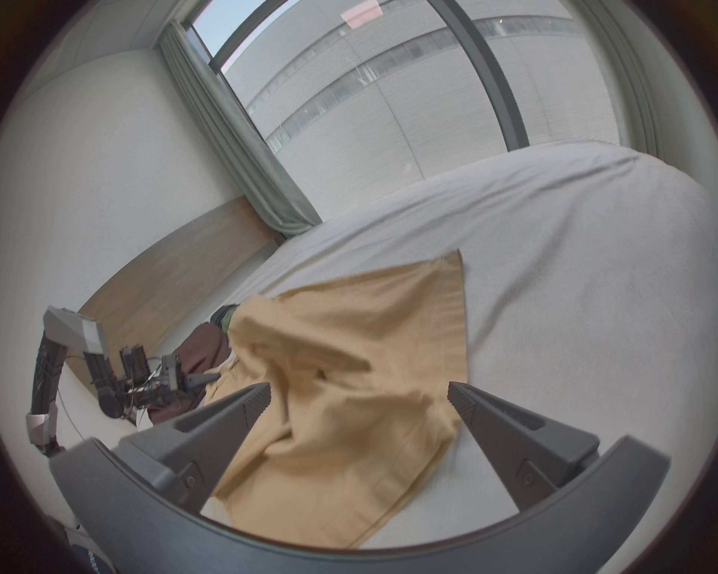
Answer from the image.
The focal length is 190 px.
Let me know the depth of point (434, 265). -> ~0.251 metres.
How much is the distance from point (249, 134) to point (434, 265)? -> ~1.411 metres.
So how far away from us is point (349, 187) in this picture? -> ~1.157 metres.
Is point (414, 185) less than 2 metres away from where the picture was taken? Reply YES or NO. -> YES.
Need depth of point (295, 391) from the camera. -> ~0.205 metres.
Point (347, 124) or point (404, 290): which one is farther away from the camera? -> Point (347, 124).
